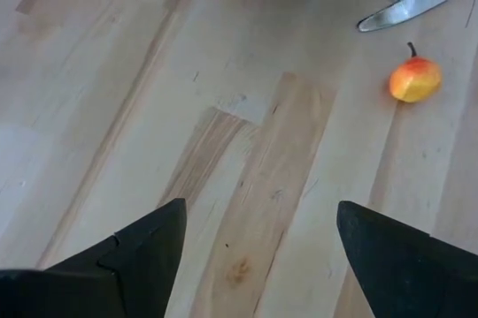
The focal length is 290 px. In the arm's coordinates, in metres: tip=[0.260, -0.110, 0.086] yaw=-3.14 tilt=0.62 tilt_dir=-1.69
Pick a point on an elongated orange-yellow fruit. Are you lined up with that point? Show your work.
Elongated orange-yellow fruit: pixel (416, 76)
Going straight down, the gripper lands at: (242, 223)
Gap right in the picture ≈ 0.112 m
Gap up in the picture ≈ 0.093 m
Picture right, in the arm's axes = (cos(yaw), sin(yaw)) = (cos(-3.14), sin(-3.14)) = (-1.000, -0.002)
Picture up, in the arm's axes = (-sin(yaw), cos(yaw)) = (0.002, -1.000)
Move = gap right × picture right + gap up × picture up = 0.112 × (-1.000, -0.002) + 0.093 × (0.002, -1.000) = (-0.112, -0.093) m
Target = tip + move = (0.260, -0.110) + (-0.112, -0.093) = (0.148, -0.203) m
Length of the move = √((-0.112)² + (-0.093)²) = 0.146 m
Lined up (within 0.02 m)? 0.146 ≥ 0.02, so no
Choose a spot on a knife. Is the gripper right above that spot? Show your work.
Knife: pixel (387, 17)
Going straight down, the gripper lands at: (242, 223)
Gap right in the picture ≈ 0.115 m
Gap up in the picture ≈ 0.160 m
Picture right, in the arm's axes = (cos(yaw), sin(yaw)) = (cos(-3.14), sin(-3.14)) = (-1.000, -0.002)
Picture up, in the arm's axes = (-sin(yaw), cos(yaw)) = (0.002, -1.000)
Move = gap right × picture right + gap up × picture up = 0.115 × (-1.000, -0.002) + 0.160 × (0.002, -1.000) = (-0.115, -0.160) m
Target = tip + move = (0.260, -0.110) + (-0.115, -0.160) = (0.145, -0.270) m
Length of the move = √((-0.115)² + (-0.160)²) = 0.197 m
Lined up (within 0.02 m)? 0.197 ≥ 0.02, so no
